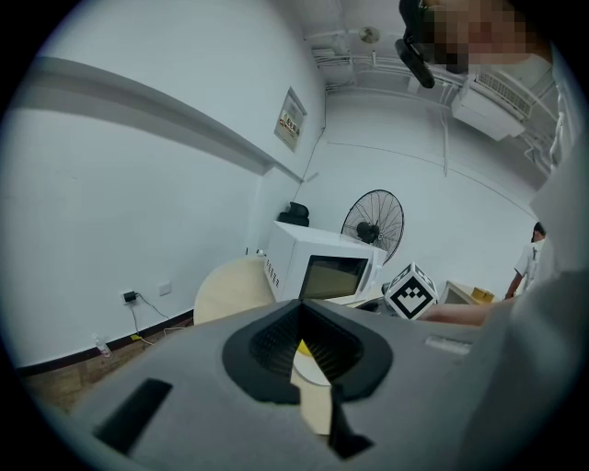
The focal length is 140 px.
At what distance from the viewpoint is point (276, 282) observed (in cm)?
46.5

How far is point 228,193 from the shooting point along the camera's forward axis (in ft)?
3.44

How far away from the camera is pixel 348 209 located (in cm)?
171.0

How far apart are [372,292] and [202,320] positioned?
2.594 ft

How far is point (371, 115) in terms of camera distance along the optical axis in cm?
149.1

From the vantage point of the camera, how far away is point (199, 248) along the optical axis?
0.93 metres

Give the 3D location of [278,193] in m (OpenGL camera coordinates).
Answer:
(-0.210, 0.445, -1.511)

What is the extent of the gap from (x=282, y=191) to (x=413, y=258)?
1812 mm

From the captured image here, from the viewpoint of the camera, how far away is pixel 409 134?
4.338ft

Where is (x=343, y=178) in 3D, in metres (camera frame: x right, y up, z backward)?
(0.614, 0.720, -1.714)

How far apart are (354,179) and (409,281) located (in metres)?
1.77

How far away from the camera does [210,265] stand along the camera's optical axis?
41.84 inches

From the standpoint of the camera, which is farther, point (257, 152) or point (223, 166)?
point (257, 152)

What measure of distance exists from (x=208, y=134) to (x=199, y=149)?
0.407ft

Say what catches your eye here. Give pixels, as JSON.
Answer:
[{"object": "plate", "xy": [312, 375]}]

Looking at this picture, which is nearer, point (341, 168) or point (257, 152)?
point (257, 152)

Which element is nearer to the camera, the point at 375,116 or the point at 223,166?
the point at 223,166

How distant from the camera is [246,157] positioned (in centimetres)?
108.0
